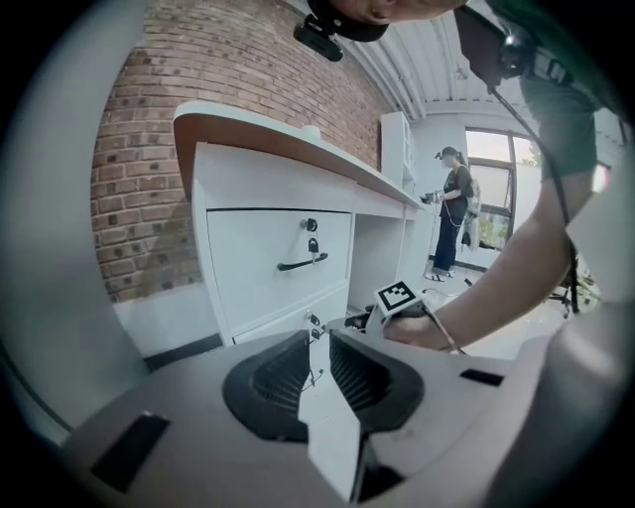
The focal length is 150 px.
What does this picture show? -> A fisheye view from a gripper facing a white desk with lockable drawers, with a person's arm reaching in from the right, a brick wall behind, and another person standing near a window.
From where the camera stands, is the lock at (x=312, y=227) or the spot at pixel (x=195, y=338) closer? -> The lock at (x=312, y=227).
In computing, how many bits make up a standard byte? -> A standard byte is made up of eight bits.
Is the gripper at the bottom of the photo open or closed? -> Open
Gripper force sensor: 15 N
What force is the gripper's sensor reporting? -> 15 N
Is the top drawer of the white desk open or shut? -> Shut
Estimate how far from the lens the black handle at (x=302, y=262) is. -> 24.5 cm.
